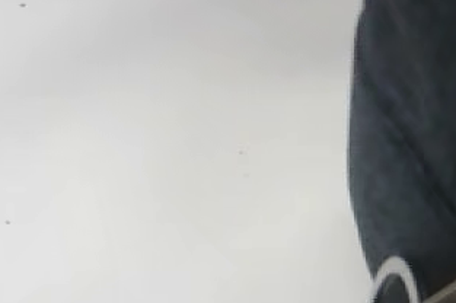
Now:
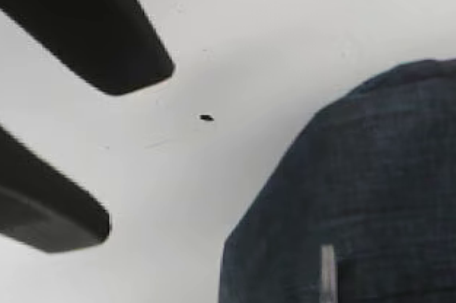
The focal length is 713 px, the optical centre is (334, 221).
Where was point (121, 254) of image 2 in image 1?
[91, 68]
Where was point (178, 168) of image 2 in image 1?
out of view
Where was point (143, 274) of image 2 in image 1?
[127, 90]
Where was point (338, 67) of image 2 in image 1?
out of view
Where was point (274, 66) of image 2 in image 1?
out of view
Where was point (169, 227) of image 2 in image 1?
[157, 27]
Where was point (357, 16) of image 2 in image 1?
out of view
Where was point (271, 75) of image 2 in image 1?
out of view
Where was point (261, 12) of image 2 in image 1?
out of view
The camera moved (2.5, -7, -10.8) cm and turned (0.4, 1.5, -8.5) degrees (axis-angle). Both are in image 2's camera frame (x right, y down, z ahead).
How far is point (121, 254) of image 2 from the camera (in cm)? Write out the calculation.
Match in image 1: (91, 68)
Lens distortion: small
Corrected for the turn = (91, 68) rotated by (-0.4, -1.5, 8.5) degrees = (96, 36)
Shift in y = 36 - 254 = -218 px
Pixels from centre = 36 - 221 = -185 px
Depth = (focal length * move down - pixels from centre * move ahead) / shift = (713 * (-7) - (-185) * (-10.8)) / (-218) = (-4991 - 1998) / (-218) = -6989 / (-218) = 32.1 cm
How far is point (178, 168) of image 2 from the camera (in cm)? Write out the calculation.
Match in image 1: out of view, so can't triangulate
Depth ~ 34.8 cm
